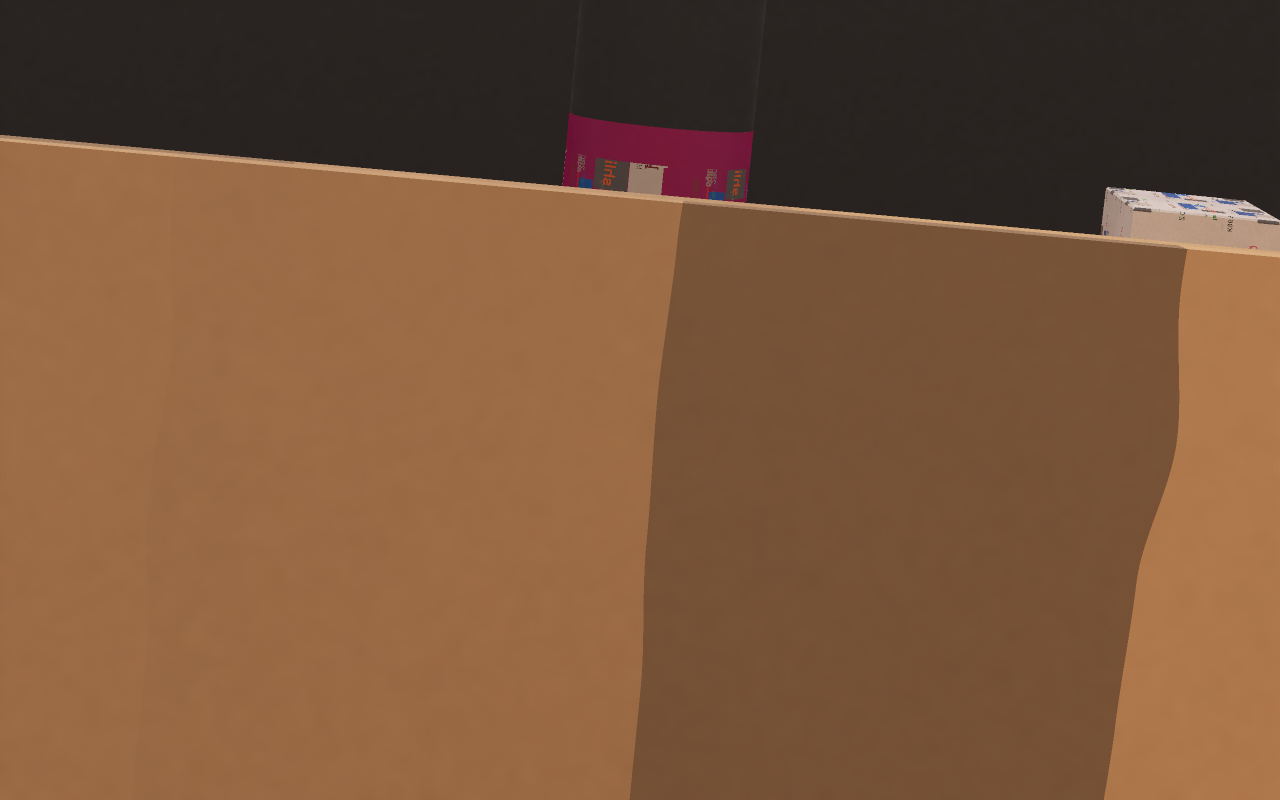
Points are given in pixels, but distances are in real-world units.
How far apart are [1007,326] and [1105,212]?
43.1 centimetres

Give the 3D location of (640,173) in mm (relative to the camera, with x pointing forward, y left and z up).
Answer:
(1521, 0, 105)

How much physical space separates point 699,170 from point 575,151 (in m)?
0.062

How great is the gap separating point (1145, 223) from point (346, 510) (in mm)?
456

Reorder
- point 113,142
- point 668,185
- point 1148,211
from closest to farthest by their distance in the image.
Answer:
point 1148,211 → point 668,185 → point 113,142

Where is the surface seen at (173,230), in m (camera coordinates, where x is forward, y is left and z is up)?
(0.975, 0.139, 0.050)

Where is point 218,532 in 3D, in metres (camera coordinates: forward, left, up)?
(0.990, 0.127, -0.040)

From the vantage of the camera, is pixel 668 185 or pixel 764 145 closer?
pixel 668 185

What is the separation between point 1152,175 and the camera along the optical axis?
207.2 cm

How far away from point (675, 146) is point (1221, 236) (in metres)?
0.297

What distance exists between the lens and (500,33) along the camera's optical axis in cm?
203.1

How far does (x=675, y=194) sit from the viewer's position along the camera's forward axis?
4.995ft

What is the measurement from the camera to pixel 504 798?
3.311 feet

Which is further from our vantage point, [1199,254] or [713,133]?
[713,133]

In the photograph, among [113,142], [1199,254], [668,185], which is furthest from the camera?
[113,142]

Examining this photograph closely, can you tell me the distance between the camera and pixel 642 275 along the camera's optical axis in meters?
0.986

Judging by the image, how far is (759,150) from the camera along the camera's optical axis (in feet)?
6.735

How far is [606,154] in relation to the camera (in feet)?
5.008

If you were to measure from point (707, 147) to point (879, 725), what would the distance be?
1.827ft

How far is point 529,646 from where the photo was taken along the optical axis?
3.288ft

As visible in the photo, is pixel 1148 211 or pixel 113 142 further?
pixel 113 142

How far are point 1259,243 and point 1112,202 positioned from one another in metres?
0.087

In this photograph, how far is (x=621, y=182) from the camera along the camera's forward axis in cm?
152.4
